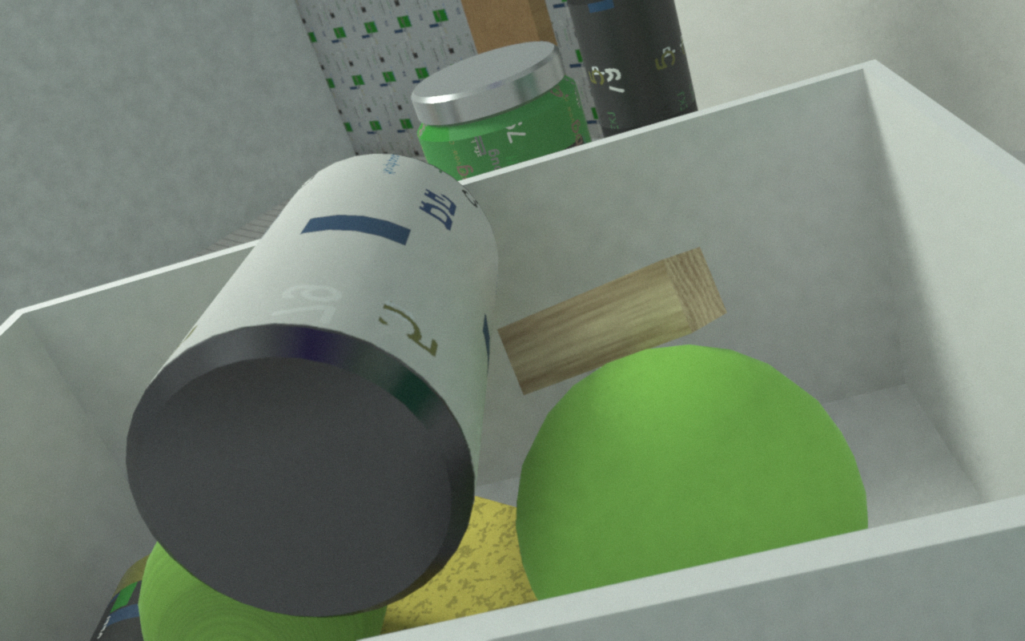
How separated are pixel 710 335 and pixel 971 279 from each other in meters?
0.103

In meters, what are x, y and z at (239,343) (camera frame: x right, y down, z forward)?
(-0.048, 0.004, 0.165)

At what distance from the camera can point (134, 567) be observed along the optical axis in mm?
294

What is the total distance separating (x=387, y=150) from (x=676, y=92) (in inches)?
152.72

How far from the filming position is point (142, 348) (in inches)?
13.21

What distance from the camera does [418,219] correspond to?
228 mm

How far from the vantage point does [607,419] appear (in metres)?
0.194

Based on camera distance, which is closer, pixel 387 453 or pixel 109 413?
pixel 387 453

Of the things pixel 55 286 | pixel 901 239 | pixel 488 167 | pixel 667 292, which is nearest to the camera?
pixel 667 292

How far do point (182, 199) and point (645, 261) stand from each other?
3.862m

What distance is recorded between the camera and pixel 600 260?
317 millimetres

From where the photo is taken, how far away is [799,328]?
1.077ft

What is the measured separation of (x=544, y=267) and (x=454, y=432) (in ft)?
0.500

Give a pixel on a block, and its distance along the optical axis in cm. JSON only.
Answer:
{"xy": [612, 321], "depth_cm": 22.2}

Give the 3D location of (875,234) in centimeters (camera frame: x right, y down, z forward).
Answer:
(11.9, -2.8, 31.1)

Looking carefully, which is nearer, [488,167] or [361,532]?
[361,532]

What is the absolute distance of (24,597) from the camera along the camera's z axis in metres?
0.295

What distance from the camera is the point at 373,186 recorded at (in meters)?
0.240
